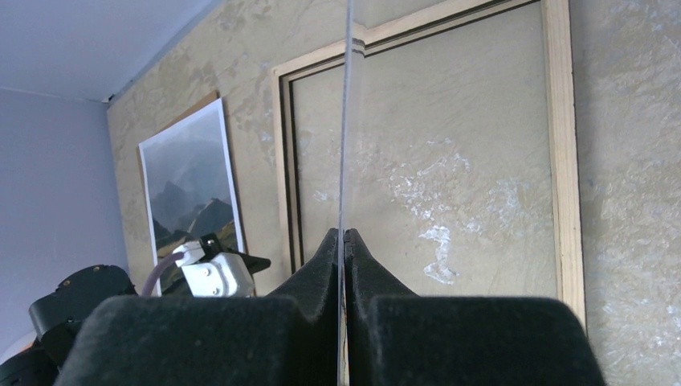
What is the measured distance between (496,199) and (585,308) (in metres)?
0.11

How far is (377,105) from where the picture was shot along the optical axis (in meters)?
0.39

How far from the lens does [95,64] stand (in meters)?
0.70

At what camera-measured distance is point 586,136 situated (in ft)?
0.91

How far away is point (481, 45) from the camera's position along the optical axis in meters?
0.32

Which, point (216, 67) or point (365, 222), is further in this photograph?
point (216, 67)

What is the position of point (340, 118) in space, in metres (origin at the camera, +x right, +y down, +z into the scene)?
(-0.007, -0.097, 0.420)

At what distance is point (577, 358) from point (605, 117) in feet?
1.02

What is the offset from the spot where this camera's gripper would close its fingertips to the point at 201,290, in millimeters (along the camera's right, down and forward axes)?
(-128, 67, 160)

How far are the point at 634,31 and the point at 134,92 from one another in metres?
0.83

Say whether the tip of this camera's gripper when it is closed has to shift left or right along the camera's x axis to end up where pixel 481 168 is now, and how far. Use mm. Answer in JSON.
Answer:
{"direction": "right", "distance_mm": 128}

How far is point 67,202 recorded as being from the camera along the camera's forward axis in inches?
30.27

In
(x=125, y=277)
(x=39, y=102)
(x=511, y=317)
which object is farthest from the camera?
(x=39, y=102)

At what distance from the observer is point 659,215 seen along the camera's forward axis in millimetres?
255

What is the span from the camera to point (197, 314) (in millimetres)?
33

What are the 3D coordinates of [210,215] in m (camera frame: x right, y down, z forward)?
(-0.231, 0.027, 0.587)

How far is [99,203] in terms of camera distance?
0.82 m

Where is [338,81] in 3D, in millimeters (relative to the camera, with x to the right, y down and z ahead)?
(-10, -141, 421)

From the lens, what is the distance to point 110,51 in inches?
26.49

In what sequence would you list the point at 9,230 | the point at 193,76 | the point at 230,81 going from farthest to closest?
the point at 9,230, the point at 193,76, the point at 230,81

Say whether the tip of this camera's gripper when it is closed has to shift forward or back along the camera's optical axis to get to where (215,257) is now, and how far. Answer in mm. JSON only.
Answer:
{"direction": "forward", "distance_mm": 166}

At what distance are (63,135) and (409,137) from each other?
830 mm

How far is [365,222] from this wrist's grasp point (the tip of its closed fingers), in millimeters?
260

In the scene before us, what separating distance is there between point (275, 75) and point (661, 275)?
441 mm

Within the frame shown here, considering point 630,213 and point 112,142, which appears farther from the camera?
point 112,142

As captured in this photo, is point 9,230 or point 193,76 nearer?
point 193,76

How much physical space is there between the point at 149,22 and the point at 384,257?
586 mm
